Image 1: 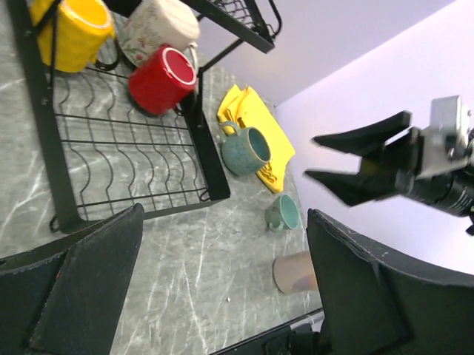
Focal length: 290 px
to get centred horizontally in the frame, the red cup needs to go right.
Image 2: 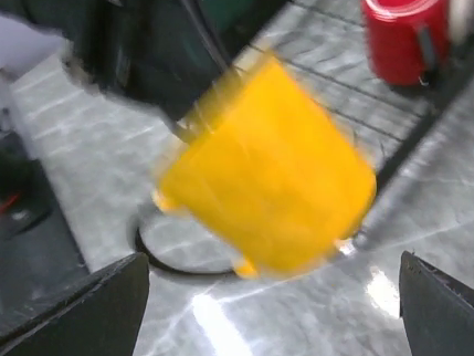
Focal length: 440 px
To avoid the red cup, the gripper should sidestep left.
